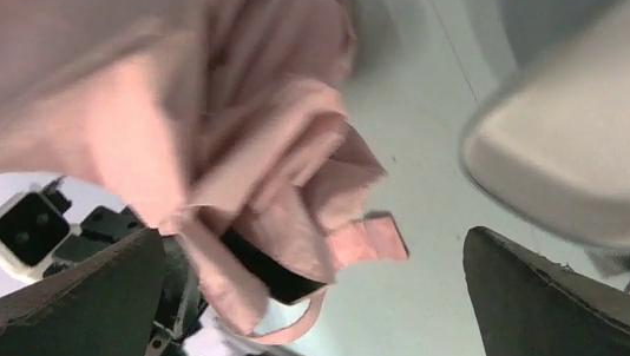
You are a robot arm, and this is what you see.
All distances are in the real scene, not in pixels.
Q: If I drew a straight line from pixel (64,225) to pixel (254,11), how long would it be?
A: 243 millimetres.
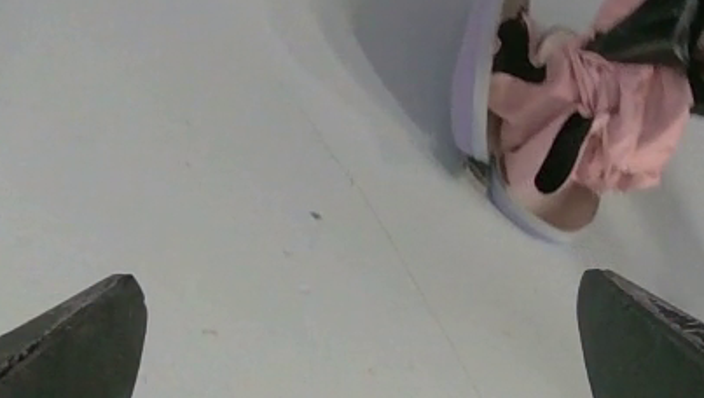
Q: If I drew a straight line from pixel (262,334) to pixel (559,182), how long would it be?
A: 205 millimetres.
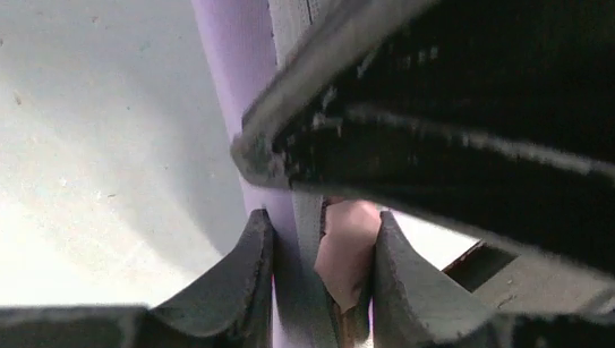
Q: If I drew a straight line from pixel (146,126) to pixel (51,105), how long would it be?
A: 34 millimetres.
